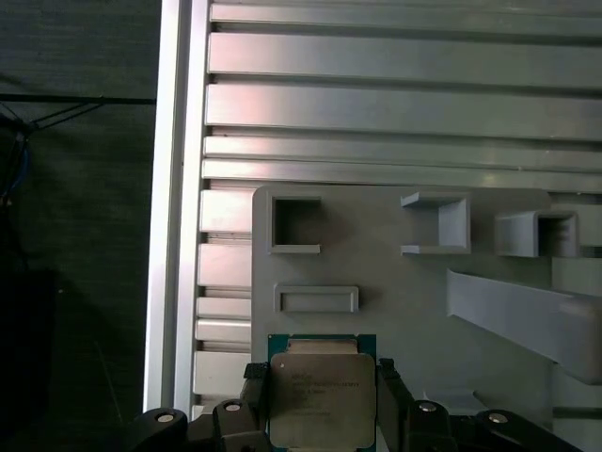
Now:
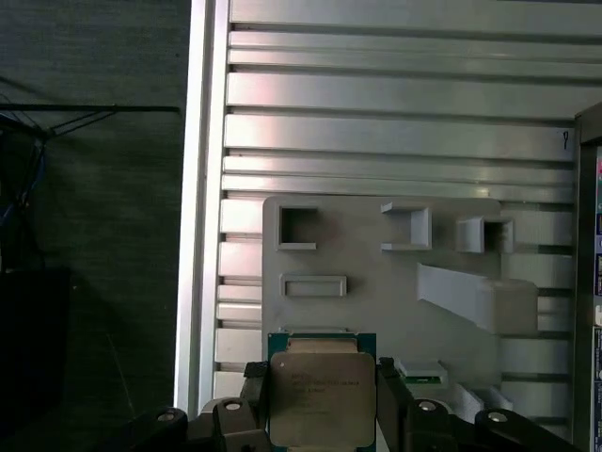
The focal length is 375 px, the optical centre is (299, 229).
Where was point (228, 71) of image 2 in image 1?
[209, 30]
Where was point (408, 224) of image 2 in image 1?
[435, 221]
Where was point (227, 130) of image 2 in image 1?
[208, 104]
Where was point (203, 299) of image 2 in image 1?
[178, 314]
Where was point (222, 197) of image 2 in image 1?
[202, 187]
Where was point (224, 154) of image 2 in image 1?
[205, 134]
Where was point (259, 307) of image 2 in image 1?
[248, 325]
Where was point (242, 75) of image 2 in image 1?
[226, 36]
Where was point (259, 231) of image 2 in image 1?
[248, 229]
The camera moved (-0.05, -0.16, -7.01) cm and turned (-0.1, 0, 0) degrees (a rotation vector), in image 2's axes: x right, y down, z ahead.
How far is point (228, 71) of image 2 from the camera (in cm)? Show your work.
Same point in image 1: (209, 30)
Lens distortion: small
With the camera's turn undone = (209, 30) rotated by (0.1, 0, 0) degrees = (209, 29)
Parallax in y = 29 - 71 = -42 px
Pixels from centre = 29 - 229 = -200 px
Depth = (focal length * move down - pixels from centre * move ahead) / parallax = (375 * (-0.16) - (-200) * (-7.01)) / (-42) = (-60 - 1402) / (-42) = -1462 / (-42) = 34.8 cm
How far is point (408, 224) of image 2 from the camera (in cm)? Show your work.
Same point in image 1: (435, 221)
Lens distortion: small
With the camera's turn undone = (435, 221) rotated by (0.1, 0, 0) degrees = (435, 220)
Parallax in x = 435 - 408 = 27 px
Pixels from centre = 435 - 299 = 136 px
Depth = (focal length * move right - pixels from centre * move ahead) / parallax = (375 * (-0.05) - 136 * (-7.01)) / 27 = (-18.75 - (-953.36)) / 27 = 934.61 / 27 = 34.6 cm
